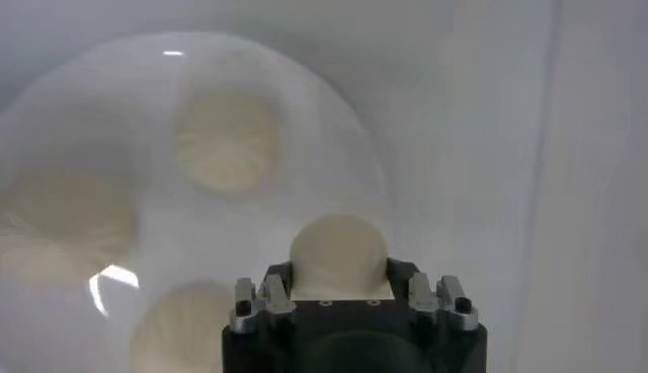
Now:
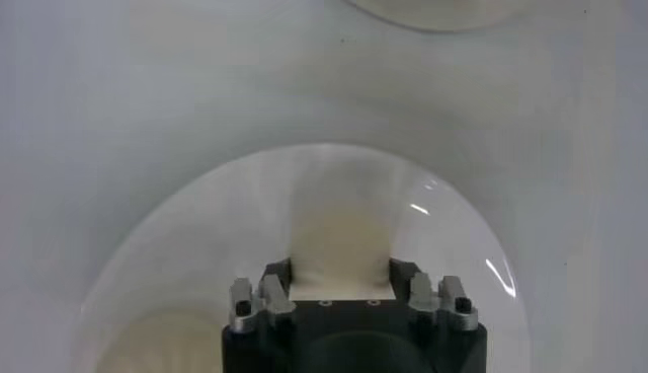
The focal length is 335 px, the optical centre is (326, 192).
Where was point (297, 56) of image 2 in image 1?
out of view
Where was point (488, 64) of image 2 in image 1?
out of view
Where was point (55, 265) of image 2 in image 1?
out of view
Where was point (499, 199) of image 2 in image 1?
[383, 100]
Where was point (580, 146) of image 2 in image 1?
[457, 60]
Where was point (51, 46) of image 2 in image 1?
out of view
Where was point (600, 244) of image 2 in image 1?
[473, 149]
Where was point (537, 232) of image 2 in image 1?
[417, 133]
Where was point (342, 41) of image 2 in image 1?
out of view
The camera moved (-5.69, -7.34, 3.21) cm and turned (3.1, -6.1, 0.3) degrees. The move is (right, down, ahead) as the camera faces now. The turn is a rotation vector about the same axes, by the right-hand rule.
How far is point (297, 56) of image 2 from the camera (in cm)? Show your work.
In image 1: out of view, so can't triangulate
Depth ≈ 23.6 cm
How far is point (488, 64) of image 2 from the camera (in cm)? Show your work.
In image 1: out of view, so can't triangulate
Depth ≈ 26.7 cm
